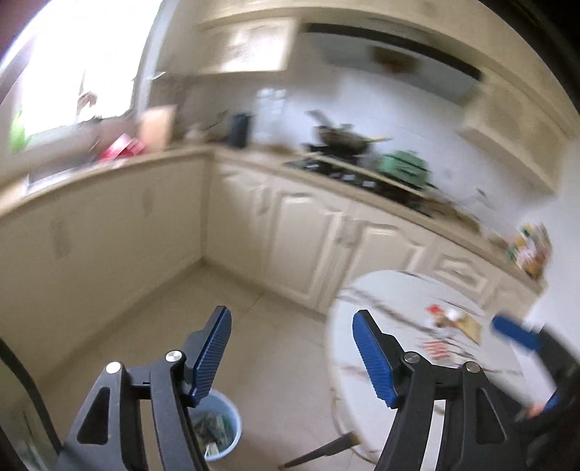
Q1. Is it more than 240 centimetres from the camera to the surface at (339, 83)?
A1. no

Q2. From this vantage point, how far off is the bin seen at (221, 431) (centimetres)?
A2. That's 59 centimetres.

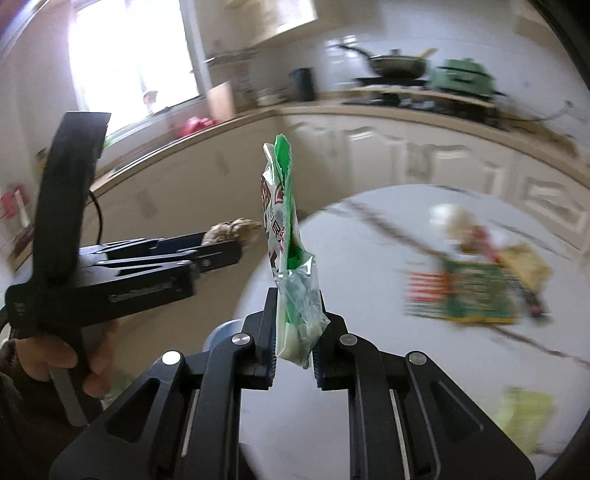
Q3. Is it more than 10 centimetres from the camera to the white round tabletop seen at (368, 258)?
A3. yes

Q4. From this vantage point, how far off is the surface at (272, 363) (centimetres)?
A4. That's 7 centimetres.

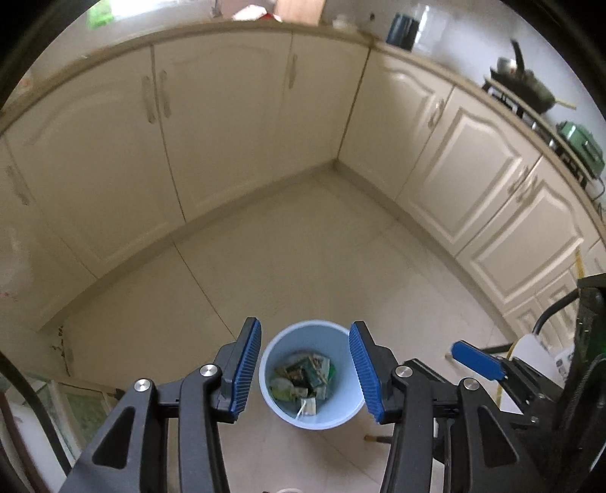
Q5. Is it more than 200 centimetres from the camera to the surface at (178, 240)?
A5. no

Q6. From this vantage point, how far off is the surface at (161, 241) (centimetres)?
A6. That's 81 centimetres.

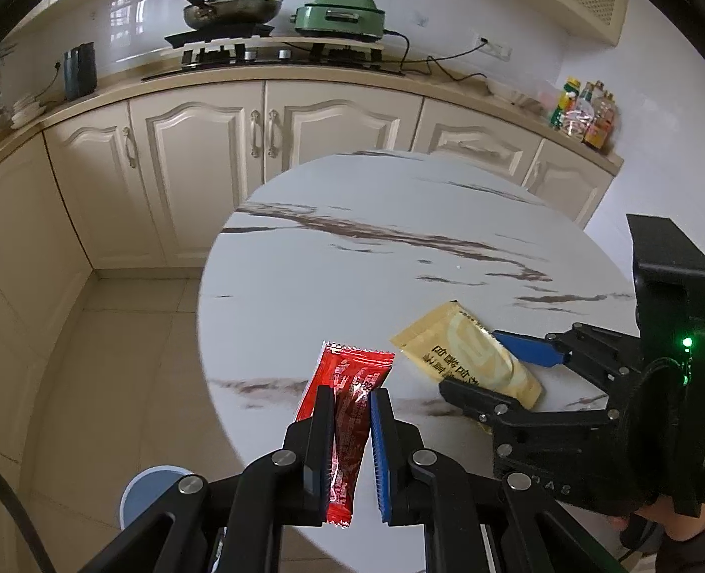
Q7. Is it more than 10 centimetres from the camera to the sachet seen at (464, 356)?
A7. yes

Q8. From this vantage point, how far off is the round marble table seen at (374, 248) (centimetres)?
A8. That's 29 centimetres.

